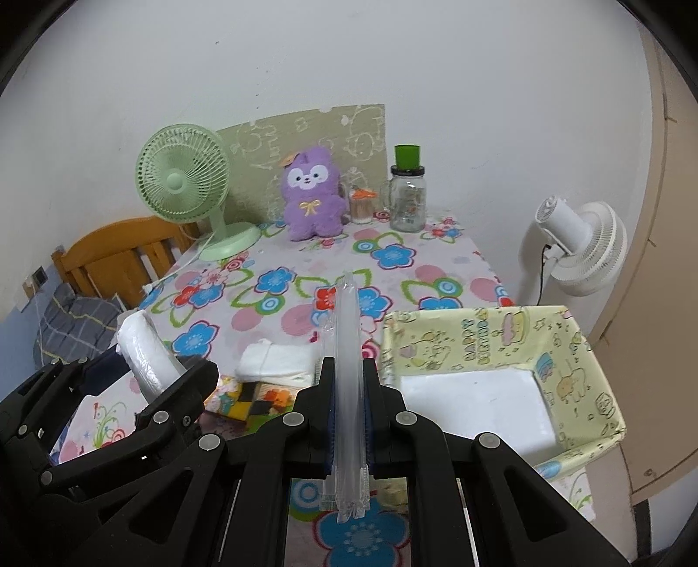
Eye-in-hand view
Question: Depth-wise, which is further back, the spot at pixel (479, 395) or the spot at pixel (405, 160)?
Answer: The spot at pixel (405, 160), I'd say.

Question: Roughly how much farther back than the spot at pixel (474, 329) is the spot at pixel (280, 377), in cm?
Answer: 3.5cm, approximately.

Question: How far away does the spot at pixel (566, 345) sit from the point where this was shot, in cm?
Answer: That's 19.6cm.

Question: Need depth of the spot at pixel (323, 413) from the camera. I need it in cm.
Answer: Depth: 8.3cm.

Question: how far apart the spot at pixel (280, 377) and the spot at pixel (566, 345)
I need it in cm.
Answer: Just about 29.3cm.

